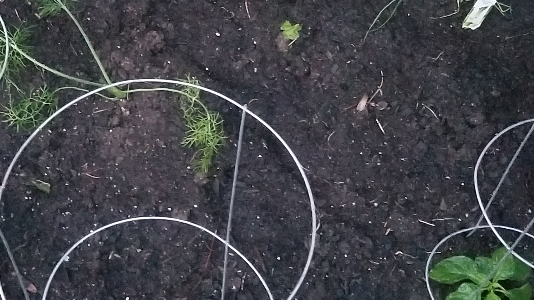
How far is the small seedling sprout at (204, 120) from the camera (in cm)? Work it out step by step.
Opposite edges: (194, 76), (205, 178)
True size: about 24.1 cm
Apparent size = sqrt((205 - 194)^2 + (178 - 76)^2) = 103 px
Focal length: about 1020 px
Distance from the camera = focal length * true size / apparent size = 1020 * 24.1 / 103 = 238.7 cm
